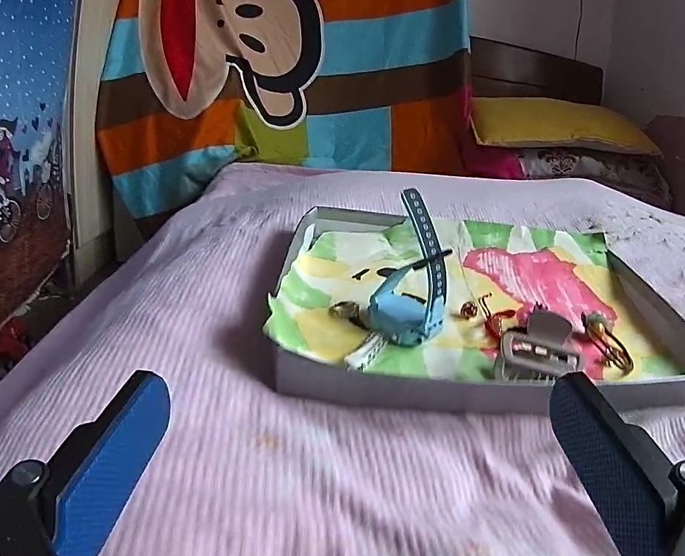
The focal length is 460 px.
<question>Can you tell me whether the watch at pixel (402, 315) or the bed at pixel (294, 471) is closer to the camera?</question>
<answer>I'd say the bed.</answer>
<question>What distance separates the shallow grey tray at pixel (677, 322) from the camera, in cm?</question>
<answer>34.3 cm or so.</answer>
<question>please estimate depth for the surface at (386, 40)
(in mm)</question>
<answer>About 1484 mm.</answer>
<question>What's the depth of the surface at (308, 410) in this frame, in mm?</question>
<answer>Around 262 mm.</answer>
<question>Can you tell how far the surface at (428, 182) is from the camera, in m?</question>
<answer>Depth: 0.655 m.</answer>
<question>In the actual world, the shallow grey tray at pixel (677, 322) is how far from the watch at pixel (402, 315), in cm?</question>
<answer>About 26.8 cm, straight-line.</answer>
